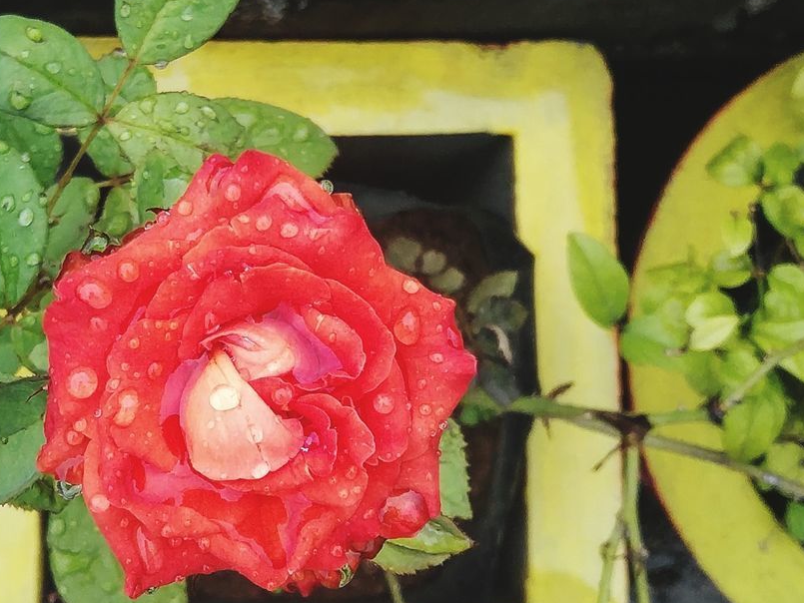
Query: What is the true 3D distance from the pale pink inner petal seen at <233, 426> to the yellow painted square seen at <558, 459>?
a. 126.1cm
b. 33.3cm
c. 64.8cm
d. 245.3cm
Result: b. 33.3cm
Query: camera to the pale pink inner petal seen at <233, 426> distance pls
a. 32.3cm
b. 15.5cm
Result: a. 32.3cm
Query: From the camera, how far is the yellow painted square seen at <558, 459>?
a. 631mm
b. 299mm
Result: a. 631mm
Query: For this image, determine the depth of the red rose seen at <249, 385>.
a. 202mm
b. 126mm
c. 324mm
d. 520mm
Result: c. 324mm
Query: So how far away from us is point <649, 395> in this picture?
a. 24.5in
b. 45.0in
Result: a. 24.5in
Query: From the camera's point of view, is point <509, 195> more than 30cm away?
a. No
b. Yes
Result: b. Yes
